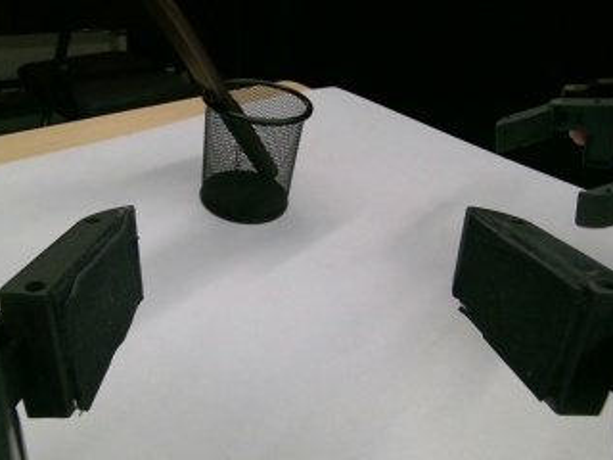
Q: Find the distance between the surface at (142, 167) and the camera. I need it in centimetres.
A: 40.2 centimetres
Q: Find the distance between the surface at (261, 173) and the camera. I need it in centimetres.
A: 33.7 centimetres
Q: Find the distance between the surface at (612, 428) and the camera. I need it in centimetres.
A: 27.4 centimetres
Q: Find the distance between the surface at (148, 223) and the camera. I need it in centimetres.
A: 33.7 centimetres
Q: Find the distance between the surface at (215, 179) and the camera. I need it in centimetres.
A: 34.5 centimetres
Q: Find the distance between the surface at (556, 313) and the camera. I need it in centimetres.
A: 7.9 centimetres
